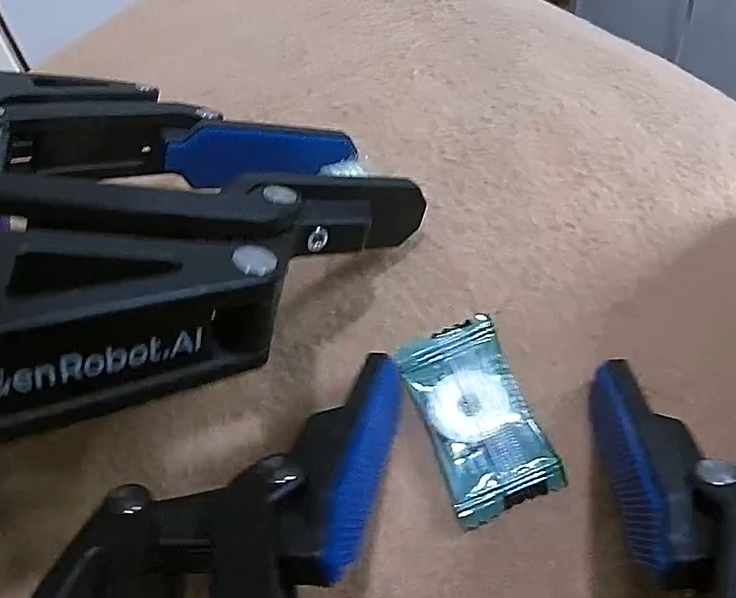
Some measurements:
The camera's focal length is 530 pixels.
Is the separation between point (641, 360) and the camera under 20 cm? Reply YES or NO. YES
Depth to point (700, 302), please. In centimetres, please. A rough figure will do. 12 cm
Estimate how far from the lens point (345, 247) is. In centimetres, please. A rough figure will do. 12 cm
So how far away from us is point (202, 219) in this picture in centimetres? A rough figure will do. 9 cm
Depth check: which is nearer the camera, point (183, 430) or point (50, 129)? point (50, 129)
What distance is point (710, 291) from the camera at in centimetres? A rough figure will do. 12 cm
